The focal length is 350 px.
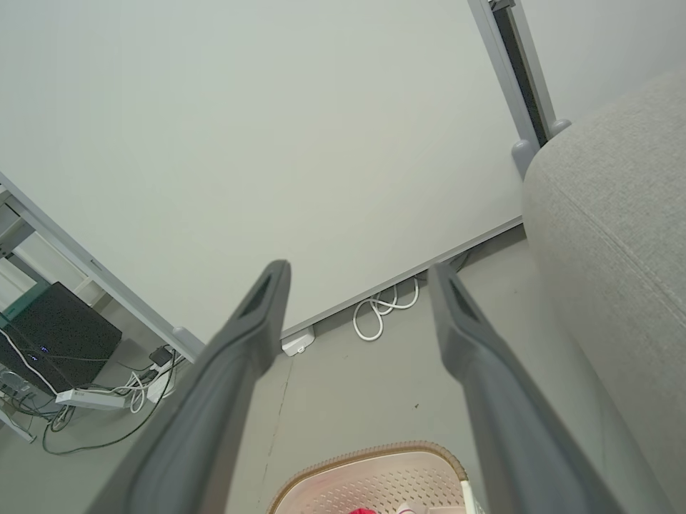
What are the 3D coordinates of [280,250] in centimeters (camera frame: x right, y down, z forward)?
(-14.6, -1.5, 81.9)

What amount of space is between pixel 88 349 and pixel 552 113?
7.714ft

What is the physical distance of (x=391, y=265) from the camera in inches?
32.98

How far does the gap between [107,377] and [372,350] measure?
1659 mm

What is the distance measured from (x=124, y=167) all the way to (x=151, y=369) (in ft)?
3.29

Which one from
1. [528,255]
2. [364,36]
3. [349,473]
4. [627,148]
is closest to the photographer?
[627,148]

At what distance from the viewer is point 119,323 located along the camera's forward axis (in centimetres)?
235.9

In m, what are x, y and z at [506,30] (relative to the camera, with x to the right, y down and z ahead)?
(0.282, -0.393, 0.574)

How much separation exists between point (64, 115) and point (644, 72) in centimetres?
109.4

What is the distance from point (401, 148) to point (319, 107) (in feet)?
0.57

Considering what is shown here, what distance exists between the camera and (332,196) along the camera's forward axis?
746mm

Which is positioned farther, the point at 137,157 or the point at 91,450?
the point at 91,450

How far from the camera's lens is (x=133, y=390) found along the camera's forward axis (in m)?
1.35

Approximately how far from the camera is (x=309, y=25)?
580 millimetres

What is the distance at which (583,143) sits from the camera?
0.36m

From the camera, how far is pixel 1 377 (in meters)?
1.58

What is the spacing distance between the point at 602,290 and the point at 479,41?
507mm

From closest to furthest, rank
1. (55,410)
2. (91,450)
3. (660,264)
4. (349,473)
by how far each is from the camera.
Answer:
(660,264) → (349,473) → (91,450) → (55,410)

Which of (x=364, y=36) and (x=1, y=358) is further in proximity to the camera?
(x=1, y=358)

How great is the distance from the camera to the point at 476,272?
0.82 metres

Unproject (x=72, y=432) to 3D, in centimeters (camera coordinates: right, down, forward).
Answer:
(-111.9, 72.9, 145.2)

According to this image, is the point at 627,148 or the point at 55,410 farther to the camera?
the point at 55,410

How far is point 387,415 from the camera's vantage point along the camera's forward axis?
0.67 meters
